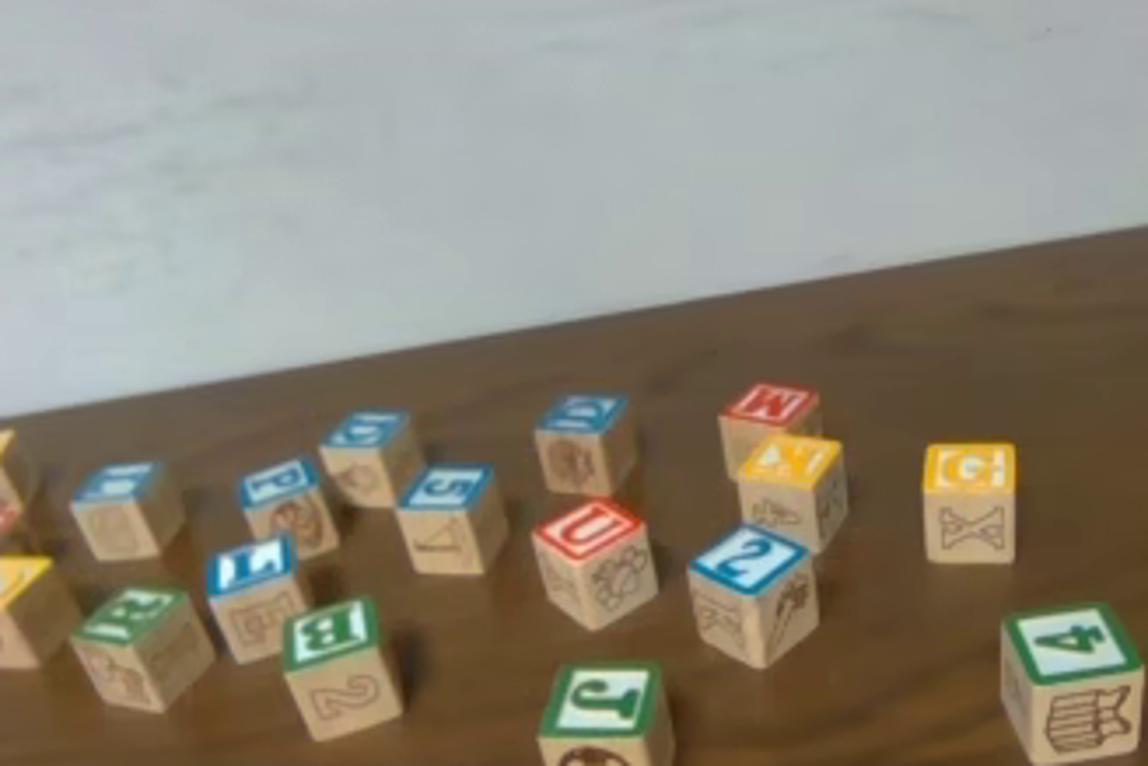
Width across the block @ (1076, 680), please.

About 4 centimetres across.

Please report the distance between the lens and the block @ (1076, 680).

The block @ (1076, 680) sits about 30 centimetres away.

